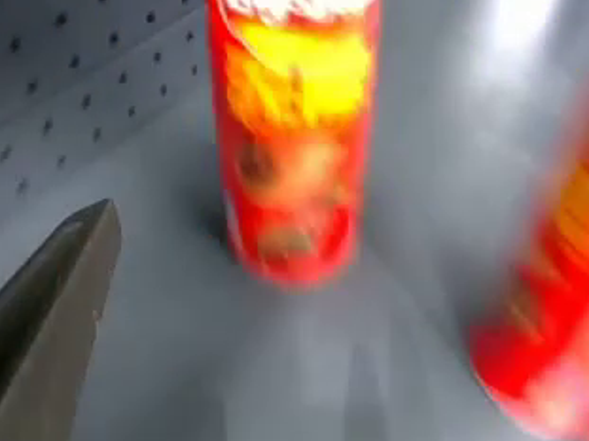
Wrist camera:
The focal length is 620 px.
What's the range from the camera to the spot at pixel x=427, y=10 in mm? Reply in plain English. Roughly 460 millimetres.
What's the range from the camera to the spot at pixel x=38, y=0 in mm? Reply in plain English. Roughly 313 millimetres.
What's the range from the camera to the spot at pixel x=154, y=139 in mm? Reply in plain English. Roughly 382 millimetres.
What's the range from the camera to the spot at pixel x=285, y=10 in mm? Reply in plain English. Roughly 201 millimetres.
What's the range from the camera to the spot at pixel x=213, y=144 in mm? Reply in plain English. Roughly 377 millimetres.
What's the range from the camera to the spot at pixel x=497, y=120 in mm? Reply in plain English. Roughly 384 millimetres.
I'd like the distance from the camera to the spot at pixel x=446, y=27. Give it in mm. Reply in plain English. The camera is 446 millimetres from the spot at pixel x=446, y=27.
